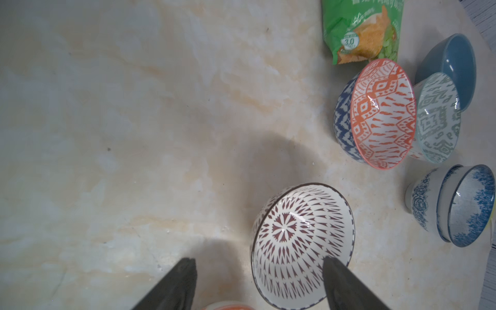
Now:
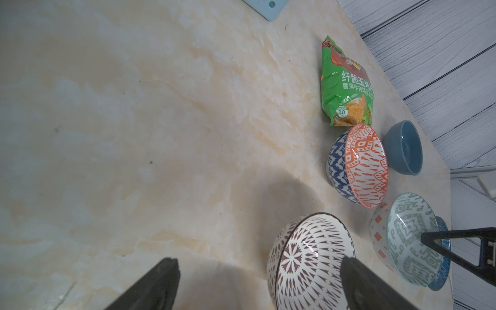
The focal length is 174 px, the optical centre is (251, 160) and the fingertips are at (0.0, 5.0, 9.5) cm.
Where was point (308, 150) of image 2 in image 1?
[305, 103]
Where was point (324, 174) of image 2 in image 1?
[328, 130]
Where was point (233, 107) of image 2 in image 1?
[197, 64]
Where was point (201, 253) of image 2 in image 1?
[184, 231]
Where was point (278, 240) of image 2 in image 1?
[258, 216]
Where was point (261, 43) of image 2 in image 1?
out of view
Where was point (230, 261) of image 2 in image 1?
[217, 235]
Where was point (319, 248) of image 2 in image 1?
[315, 216]
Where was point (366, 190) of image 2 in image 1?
[384, 145]
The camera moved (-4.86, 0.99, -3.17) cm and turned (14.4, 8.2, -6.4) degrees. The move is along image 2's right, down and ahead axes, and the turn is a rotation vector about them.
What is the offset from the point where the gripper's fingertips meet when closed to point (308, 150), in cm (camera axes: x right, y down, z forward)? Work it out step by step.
Same point in image 1: (305, 103)
Lens distortion: small
Without the rotation = (305, 103) rotated by (-14.4, -8.2, 6.4) degrees = (280, 154)
Parallax in x = 280 - 308 = -28 px
Pixels from centre = 280 - 251 = 29 px
Depth = (focal length * move right - pixels from centre * move ahead) / parallax = (174 * (-4.86) - 29 * (-3.17)) / (-28) = (-845.64 - (-91.93)) / (-28) = -753.71 / (-28) = 26.9 cm
Right of the camera ≈ 8.7 cm
Down from the camera ≈ -1.4 cm
From the fingertips = (right, down, depth) - fingertips = (8.7, -1.4, 26.9) - (0.0, 5.0, 9.5) = (8.7, -6.4, 17.4) cm
Between the fingers? no
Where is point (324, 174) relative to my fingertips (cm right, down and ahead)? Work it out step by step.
Same point in image 1: (328, 130)
Lens distortion: small
Without the rotation = (328, 130) rotated by (-14.4, -8.2, 6.4) degrees = (300, 181)
Parallax in x = 300 - 324 = -24 px
Pixels from centre = 300 - 251 = 49 px
Depth = (focal length * move right - pixels from centre * move ahead) / parallax = (174 * (-4.86) - 49 * (-3.17)) / (-24) = (-845.64 - (-155.33)) / (-24) = -690.31 / (-24) = 28.8 cm
Right of the camera ≈ 12.1 cm
Down from the camera ≈ 2.1 cm
From the fingertips = (right, down, depth) - fingertips = (12.1, 2.1, 28.8) - (0.0, 5.0, 9.5) = (12.1, -2.9, 19.3) cm
Between the fingers? no
